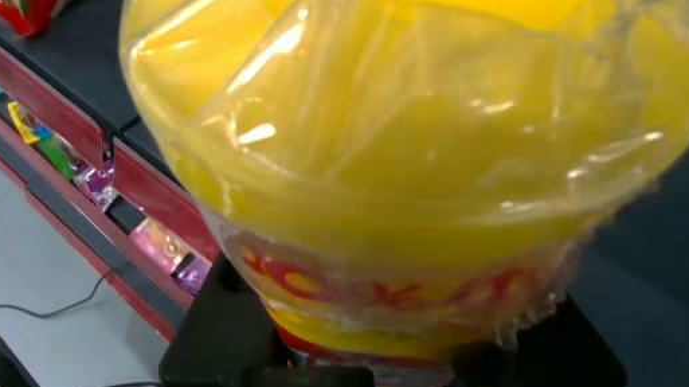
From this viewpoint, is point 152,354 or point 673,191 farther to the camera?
point 152,354

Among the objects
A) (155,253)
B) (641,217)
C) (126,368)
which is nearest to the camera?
(641,217)

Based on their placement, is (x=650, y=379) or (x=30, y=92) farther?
(x=30, y=92)

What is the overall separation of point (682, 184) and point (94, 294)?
1.275 meters

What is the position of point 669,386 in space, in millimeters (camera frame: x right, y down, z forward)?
(182, 108, 260)

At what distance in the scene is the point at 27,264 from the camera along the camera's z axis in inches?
47.67

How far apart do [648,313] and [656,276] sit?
30 mm

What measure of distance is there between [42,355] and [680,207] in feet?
4.399

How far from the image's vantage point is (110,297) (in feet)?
3.826

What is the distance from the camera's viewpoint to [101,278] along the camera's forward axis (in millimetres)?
1175

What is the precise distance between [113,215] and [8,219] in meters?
0.775

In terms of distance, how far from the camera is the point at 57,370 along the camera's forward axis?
1.095 meters

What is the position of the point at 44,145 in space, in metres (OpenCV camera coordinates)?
(-0.578, -0.091, 0.825)

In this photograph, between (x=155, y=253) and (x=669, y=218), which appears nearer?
(x=669, y=218)

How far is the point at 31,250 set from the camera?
1.227 m

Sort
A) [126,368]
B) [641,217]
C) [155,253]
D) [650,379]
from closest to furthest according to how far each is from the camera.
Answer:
[650,379], [641,217], [155,253], [126,368]

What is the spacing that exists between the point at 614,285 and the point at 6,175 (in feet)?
5.288

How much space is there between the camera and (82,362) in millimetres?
1102

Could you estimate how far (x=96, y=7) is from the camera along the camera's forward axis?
1.436 feet

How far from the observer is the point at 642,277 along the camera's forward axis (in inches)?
11.78

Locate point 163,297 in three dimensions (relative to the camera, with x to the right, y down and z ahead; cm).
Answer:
(-45.3, 26.0, 109.3)

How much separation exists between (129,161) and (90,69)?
121 millimetres

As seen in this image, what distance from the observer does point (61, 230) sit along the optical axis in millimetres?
1227
